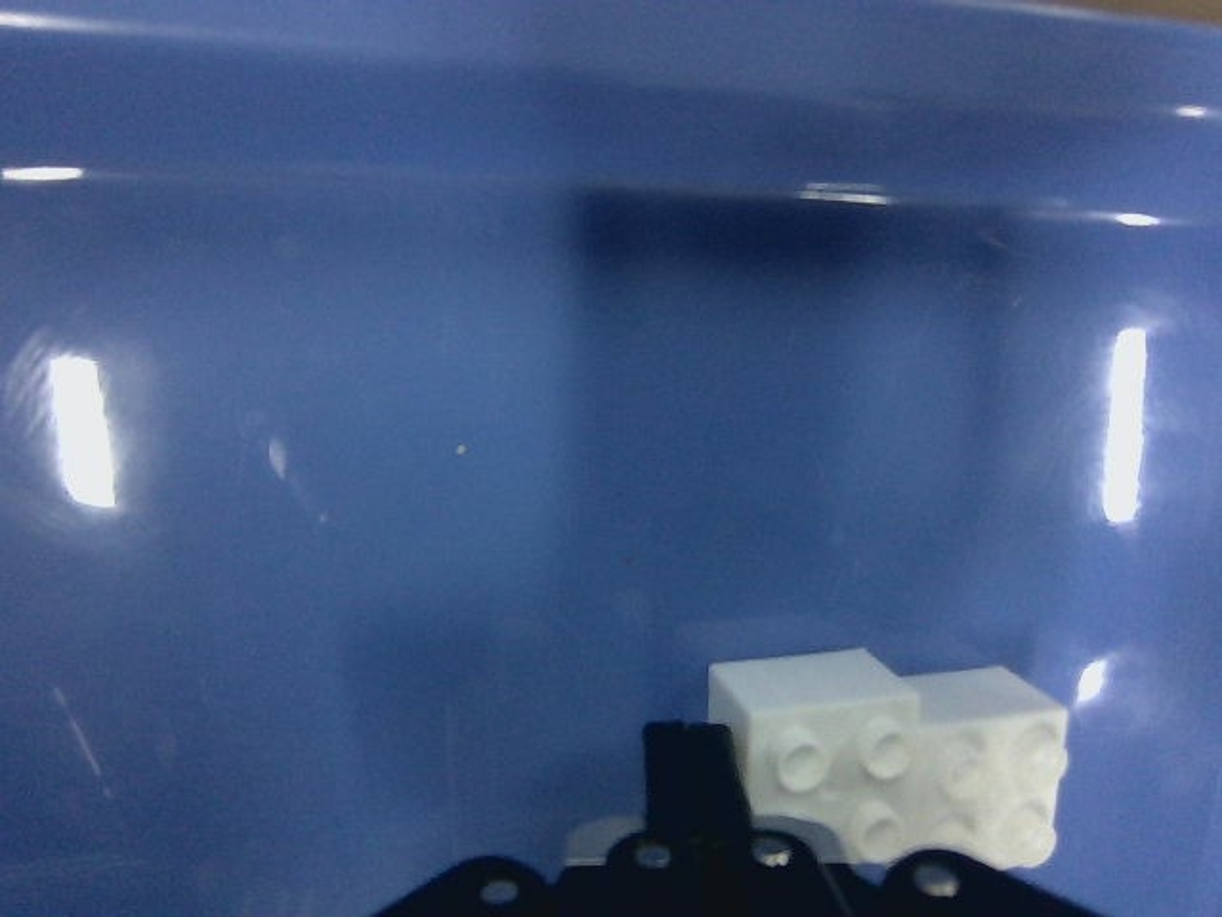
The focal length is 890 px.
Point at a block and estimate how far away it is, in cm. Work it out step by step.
Position in the image: (948, 759)
Opposite edges: (881, 860), (890, 673)
Apparent size = √((890 - 881)² + (860 - 673)²) = 187 px
Real size ≈ 3.2 cm
Depth = focal length · real size / apparent size = 890 · 3.2 / 187 = 15.2 cm
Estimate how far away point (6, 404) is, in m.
0.12
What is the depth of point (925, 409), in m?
0.16
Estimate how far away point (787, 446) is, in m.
0.16
